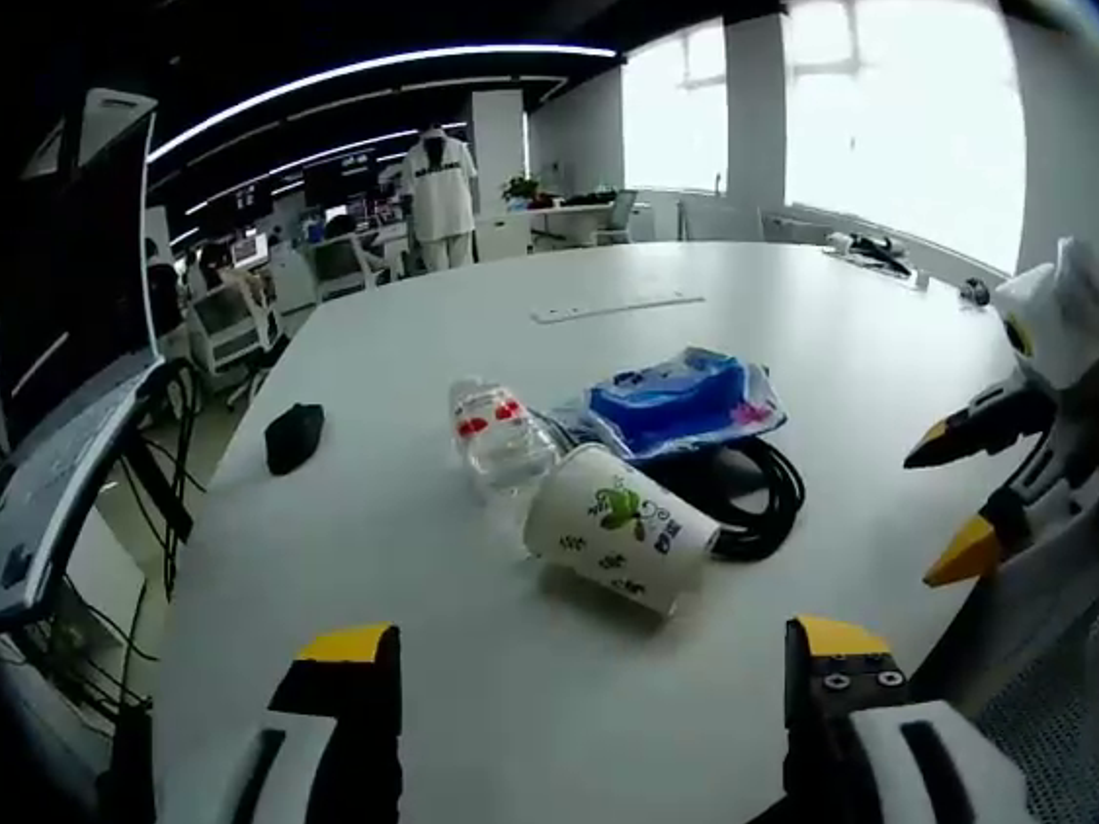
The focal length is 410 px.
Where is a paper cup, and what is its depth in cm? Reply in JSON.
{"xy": [602, 518], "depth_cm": 18.8}
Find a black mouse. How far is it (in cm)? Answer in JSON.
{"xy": [293, 434], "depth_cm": 31.6}
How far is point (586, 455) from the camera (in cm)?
21.3
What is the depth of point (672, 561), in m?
0.17
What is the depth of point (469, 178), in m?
2.27
